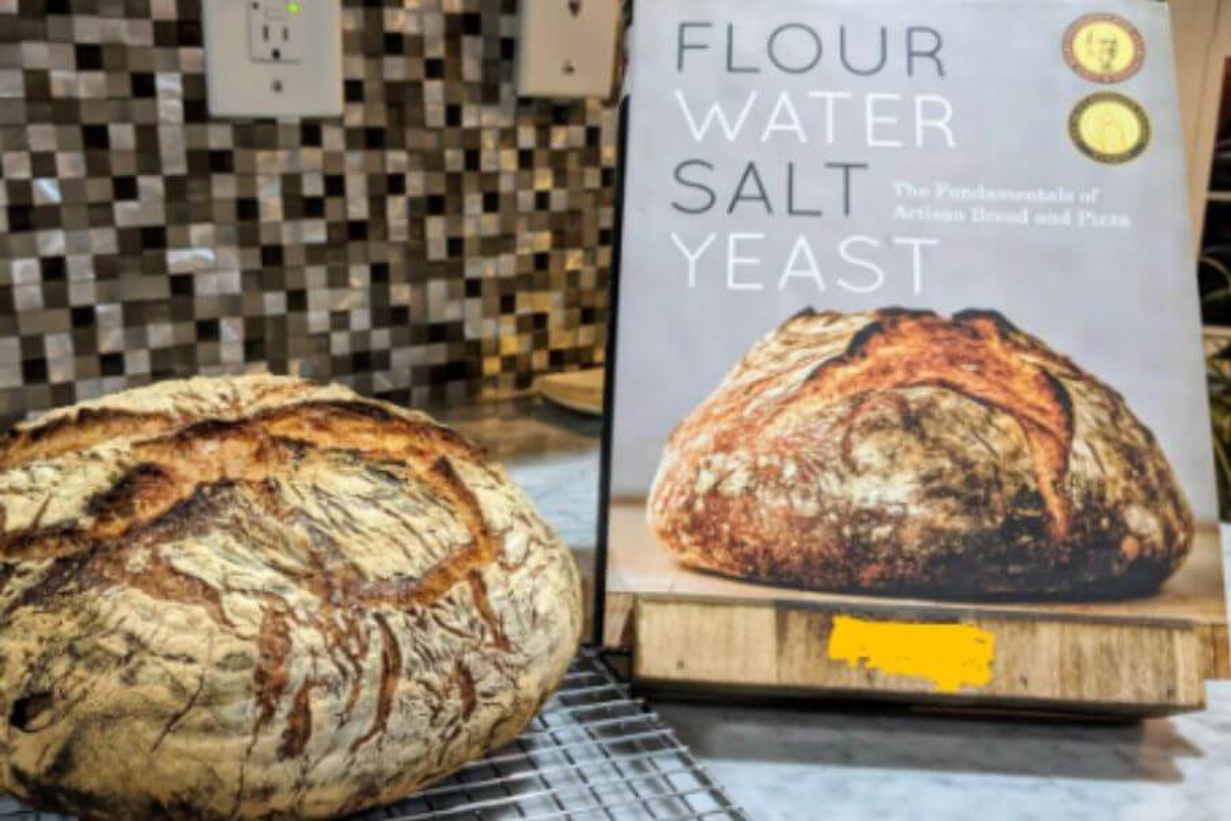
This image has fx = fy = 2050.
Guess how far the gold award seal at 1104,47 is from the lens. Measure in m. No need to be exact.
0.73 m
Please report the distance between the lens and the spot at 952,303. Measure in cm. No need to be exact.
71 cm
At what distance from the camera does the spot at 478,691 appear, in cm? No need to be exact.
62 cm
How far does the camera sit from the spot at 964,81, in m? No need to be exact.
0.73 m
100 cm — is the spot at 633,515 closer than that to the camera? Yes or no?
Yes
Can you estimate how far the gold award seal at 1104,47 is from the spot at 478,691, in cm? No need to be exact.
32 cm
